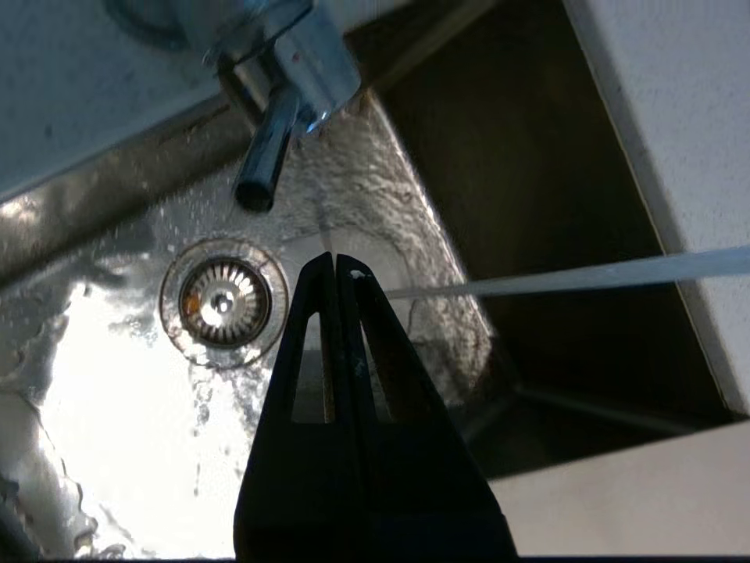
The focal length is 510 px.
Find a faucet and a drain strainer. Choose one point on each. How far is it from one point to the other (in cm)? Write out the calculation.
Faucet: pixel (271, 45), depth ≈ 16.1 cm
Drain strainer: pixel (222, 286), depth ≈ 45.6 cm
Difference across the image ≈ 9.6 cm
Depth difference = 45.6 - 16.1 = 29.5 cm
Distance = √(difference across the image² + depth difference²) = √(9.6² + 29.5²) = 31.0 cm
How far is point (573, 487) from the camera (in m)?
0.31
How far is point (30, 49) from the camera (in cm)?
20.2
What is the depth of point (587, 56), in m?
0.34
